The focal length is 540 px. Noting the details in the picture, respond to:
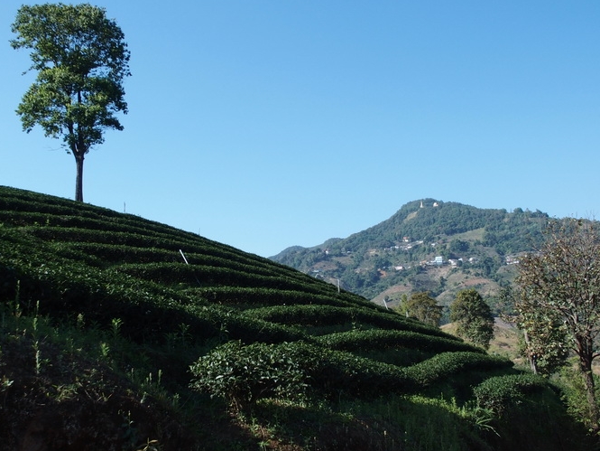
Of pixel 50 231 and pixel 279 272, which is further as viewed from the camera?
pixel 279 272

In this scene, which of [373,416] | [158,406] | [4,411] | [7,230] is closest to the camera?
[4,411]

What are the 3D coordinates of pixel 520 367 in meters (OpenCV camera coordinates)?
(14.01, 9.04, 34.64)

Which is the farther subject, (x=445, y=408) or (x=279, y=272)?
(x=279, y=272)

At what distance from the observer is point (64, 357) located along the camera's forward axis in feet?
24.3

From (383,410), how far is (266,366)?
3.68 metres

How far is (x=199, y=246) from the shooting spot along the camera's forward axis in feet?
105

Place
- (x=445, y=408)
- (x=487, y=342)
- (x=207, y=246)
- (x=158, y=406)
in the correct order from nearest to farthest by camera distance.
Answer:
(x=158, y=406) → (x=445, y=408) → (x=207, y=246) → (x=487, y=342)

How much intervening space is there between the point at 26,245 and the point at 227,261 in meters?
12.8

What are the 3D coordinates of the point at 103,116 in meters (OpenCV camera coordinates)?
(-14.34, -7.94, 39.07)

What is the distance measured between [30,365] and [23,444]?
3.82 ft

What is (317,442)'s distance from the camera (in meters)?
8.81

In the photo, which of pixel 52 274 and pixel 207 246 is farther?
pixel 207 246

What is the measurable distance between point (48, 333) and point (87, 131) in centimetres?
3344

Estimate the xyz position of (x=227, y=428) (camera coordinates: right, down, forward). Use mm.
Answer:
(-1184, 3330, 8730)

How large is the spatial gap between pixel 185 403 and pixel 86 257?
14.0 m

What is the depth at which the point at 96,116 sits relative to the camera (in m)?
38.7

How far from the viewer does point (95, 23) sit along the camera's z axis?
39.7m

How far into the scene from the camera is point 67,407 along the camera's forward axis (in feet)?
21.1

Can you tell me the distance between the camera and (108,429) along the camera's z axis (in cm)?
653

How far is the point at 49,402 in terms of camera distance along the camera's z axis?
6.36 metres

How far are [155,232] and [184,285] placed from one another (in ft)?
31.3

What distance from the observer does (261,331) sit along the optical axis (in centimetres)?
1577
